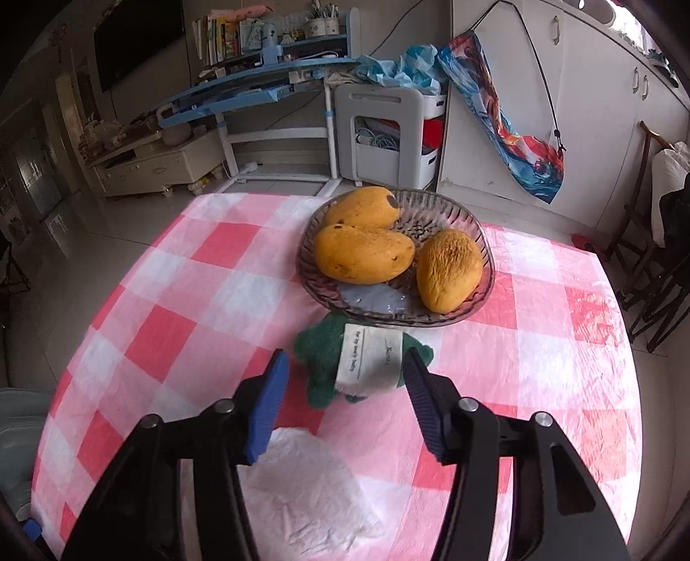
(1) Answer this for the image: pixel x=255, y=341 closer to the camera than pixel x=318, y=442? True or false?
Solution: false
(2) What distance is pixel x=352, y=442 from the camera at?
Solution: about 12.2 centimeters
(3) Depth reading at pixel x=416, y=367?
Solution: about 10.1 centimeters
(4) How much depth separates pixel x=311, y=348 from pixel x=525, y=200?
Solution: about 69.5 centimeters
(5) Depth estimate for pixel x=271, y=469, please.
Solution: about 10.7 centimeters
